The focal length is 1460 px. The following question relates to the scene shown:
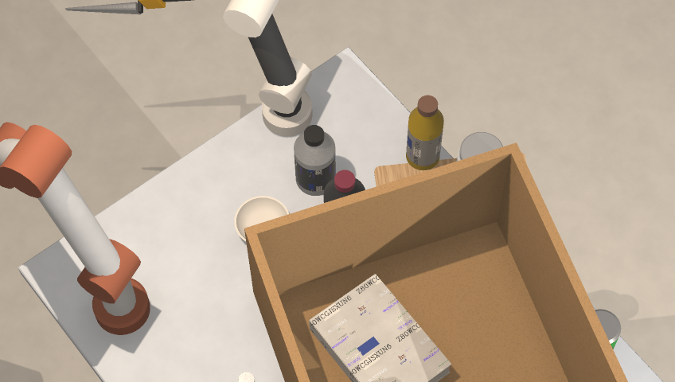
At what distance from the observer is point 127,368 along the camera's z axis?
2129mm

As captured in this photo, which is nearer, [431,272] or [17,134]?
[17,134]

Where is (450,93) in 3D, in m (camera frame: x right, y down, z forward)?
(0.260, -0.224, 3.347)

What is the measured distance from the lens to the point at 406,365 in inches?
82.12

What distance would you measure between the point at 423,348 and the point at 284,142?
42.0 cm

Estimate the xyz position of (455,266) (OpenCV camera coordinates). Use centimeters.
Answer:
(17.8, 11.3, 219.5)

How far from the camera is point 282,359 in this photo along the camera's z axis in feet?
6.642

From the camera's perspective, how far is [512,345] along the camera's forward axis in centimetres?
213.6

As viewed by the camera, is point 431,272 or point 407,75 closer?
point 431,272

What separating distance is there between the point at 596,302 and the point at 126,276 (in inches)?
54.13

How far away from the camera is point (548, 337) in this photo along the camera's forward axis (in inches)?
84.26

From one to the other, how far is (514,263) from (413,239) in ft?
0.520

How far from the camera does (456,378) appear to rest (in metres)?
2.114

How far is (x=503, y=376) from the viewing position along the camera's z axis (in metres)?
2.114

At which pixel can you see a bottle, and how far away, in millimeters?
[424, 134], 2175 millimeters

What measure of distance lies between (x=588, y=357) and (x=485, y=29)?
1574mm

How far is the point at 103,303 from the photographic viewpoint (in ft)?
6.923

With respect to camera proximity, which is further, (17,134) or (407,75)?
(407,75)
